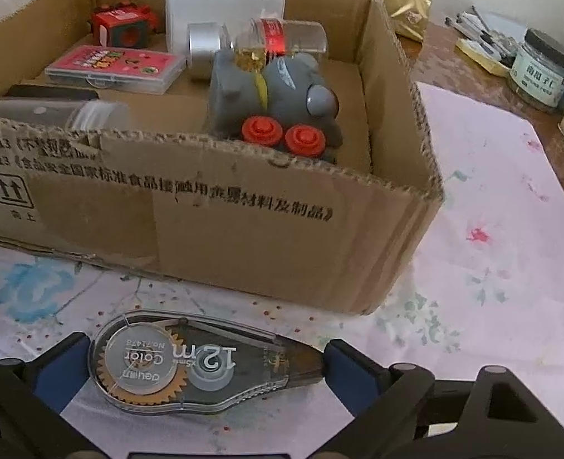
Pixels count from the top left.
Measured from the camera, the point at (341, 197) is 130 mm away.
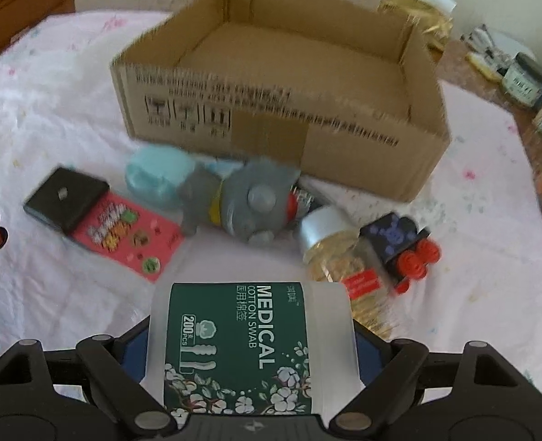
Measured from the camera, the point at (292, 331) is 113 mm away.
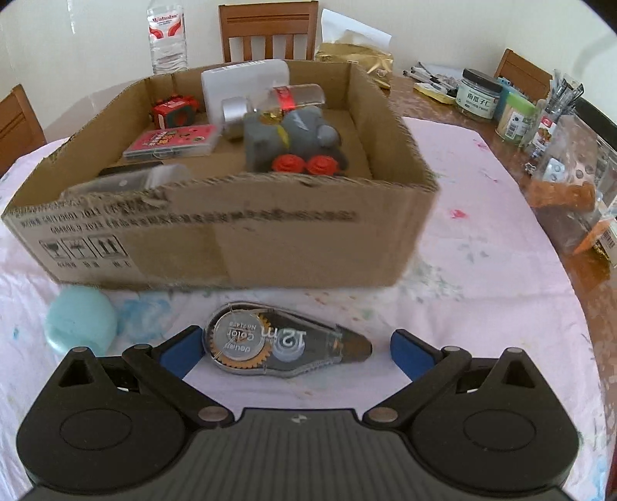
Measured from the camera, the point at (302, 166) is 169 mm away.
